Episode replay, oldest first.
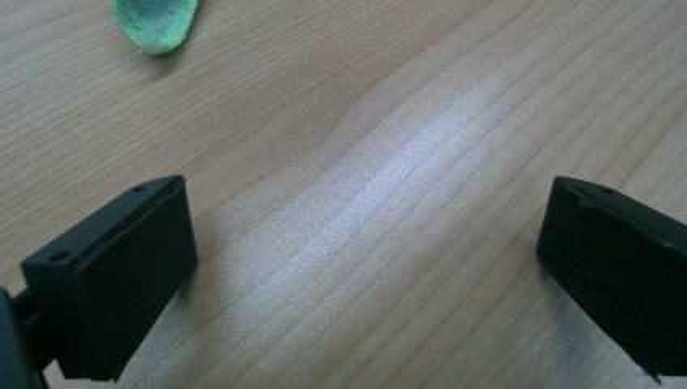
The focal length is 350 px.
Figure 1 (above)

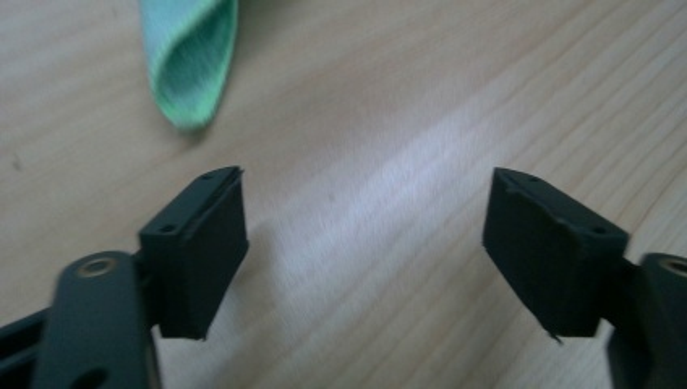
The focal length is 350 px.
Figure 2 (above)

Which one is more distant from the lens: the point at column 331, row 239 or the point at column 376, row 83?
the point at column 376, row 83
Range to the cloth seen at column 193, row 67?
13.7 centimeters
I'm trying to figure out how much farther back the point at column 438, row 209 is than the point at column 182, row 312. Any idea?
5.1 centimeters
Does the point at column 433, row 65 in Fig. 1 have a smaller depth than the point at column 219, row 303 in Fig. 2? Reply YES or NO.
NO
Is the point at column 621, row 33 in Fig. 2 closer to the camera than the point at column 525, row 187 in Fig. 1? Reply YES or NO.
NO
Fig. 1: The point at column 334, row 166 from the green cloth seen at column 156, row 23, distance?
8.0 centimeters
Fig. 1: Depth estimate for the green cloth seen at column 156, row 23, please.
11.9 centimeters
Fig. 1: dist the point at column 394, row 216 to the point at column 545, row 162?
5.1 centimeters
